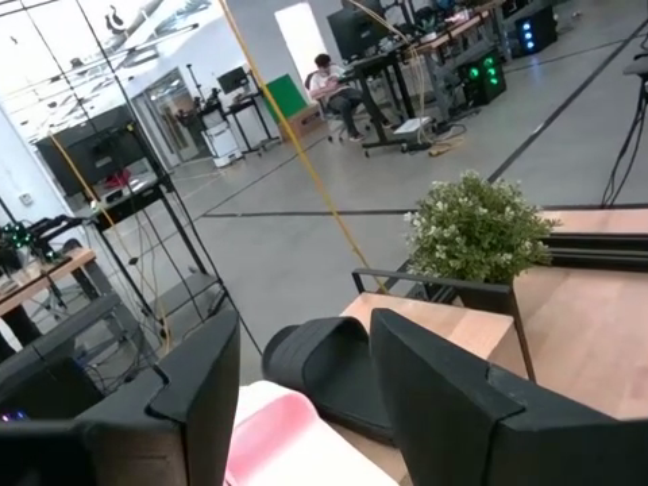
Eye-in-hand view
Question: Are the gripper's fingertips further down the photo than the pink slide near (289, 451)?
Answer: no

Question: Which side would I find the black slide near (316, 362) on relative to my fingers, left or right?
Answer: right

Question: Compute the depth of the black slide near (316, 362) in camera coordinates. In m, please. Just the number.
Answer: 0.423

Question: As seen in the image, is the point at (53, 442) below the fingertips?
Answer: yes

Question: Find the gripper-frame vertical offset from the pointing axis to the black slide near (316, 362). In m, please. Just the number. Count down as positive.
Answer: 0.194

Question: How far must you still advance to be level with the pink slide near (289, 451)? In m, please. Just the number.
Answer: 0.189

